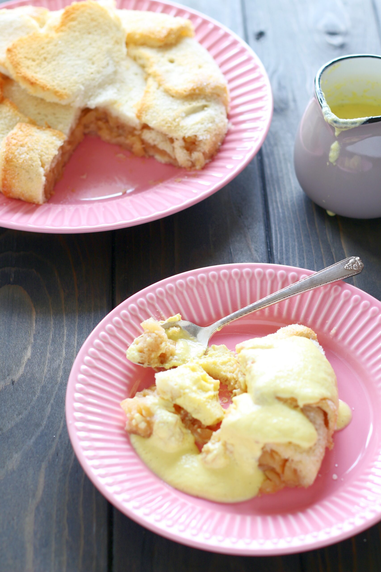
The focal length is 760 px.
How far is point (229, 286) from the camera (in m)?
0.49
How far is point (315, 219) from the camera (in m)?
0.56
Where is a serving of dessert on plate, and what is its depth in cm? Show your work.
Position in the image: (246, 423)
Edges: (120, 404), (350, 416)
Size in pixels = sqrt((350 - 120)**2 + (416 - 404)**2) = 230 px
Actual size ~ 13.1 cm
Depth = focal length * actual size / size in pixels = 760 * 13.1 / 230 = 43.3 cm
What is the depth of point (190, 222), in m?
0.56
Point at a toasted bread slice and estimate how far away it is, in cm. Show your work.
Position in the image: (183, 68)
Edges: (128, 47), (226, 87)
Size in pixels = sqrt((226 - 128)**2 + (87 - 47)**2) = 106 px
Actual size ~ 8.1 cm
Depth = focal length * actual size / size in pixels = 760 * 8.1 / 106 = 58.1 cm
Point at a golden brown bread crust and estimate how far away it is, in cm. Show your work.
Position in the image: (154, 28)
Edges: (122, 23), (194, 32)
Size in pixels = sqrt((194 - 122)**2 + (32 - 23)**2) = 73 px
Actual size ~ 5.7 cm
Depth = focal length * actual size / size in pixels = 760 * 5.7 / 73 = 59.3 cm
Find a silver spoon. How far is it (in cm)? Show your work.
Position in the image: (276, 297)
Edges: (165, 328), (362, 263)
Size in pixels = sqrt((362 - 165)**2 + (328 - 263)**2) = 207 px
Actual size ~ 13.2 cm
Depth = focal length * actual size / size in pixels = 760 * 13.2 / 207 = 48.5 cm
